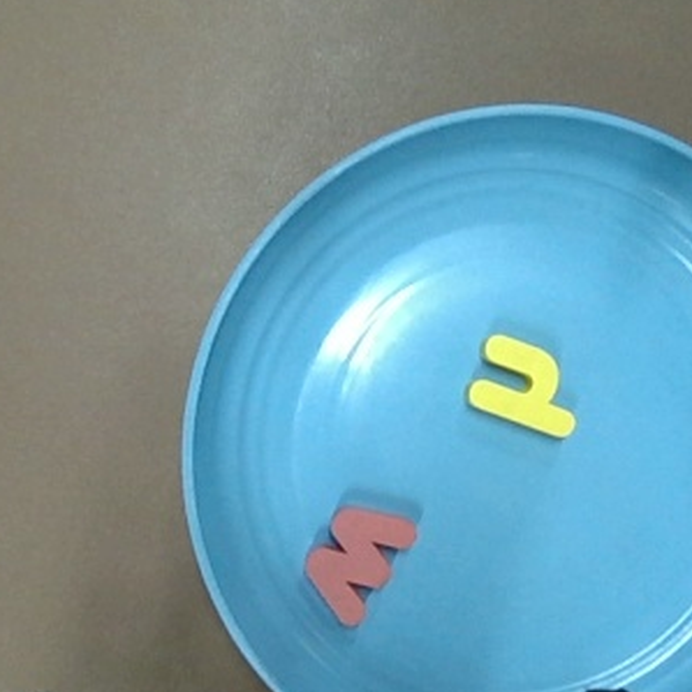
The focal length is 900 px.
Going left to right through the image, is the red letter at (x=362, y=558) the first of the yellow letter at (x=524, y=410) and the red letter at (x=362, y=558) you would count?
Yes

If the image were spun a whole turn in its own plane, would the yellow letter at (x=524, y=410) lie to the right or left of the red letter at (x=362, y=558)?
Right

